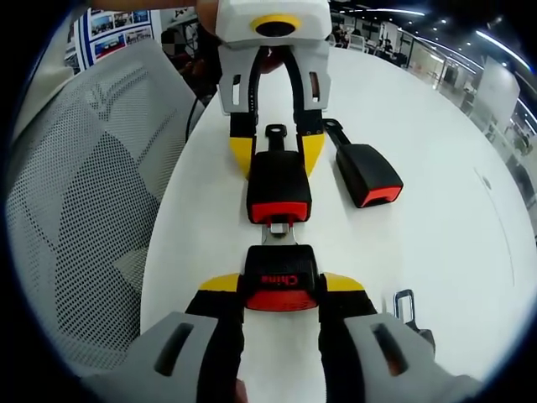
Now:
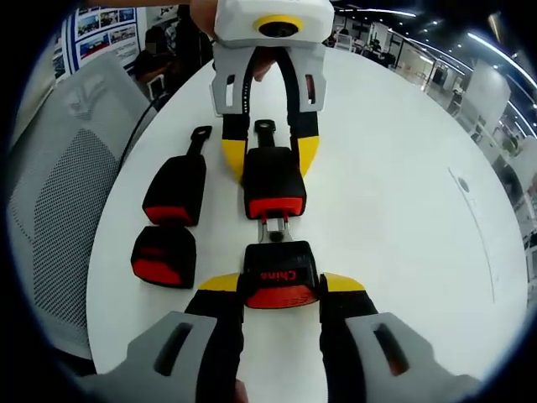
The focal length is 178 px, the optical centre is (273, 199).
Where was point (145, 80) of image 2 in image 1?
hidden
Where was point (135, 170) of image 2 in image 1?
[199, 160]
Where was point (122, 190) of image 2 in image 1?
[187, 182]
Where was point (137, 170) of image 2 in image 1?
[202, 161]
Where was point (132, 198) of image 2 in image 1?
[206, 191]
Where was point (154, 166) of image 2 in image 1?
[226, 157]
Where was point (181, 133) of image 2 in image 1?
hidden
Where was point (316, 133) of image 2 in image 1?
moved
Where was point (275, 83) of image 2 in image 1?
hidden
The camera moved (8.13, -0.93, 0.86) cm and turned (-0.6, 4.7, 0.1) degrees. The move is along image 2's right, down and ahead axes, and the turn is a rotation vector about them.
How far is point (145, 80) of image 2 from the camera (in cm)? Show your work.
Match in image 1: hidden, so can't triangulate
Depth by eye ≈ 102.0 cm
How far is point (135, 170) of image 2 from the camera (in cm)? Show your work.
Match in image 1: (199, 160)
Lens distortion: too large to triangulate
Depth by eye ≈ 18.8 cm
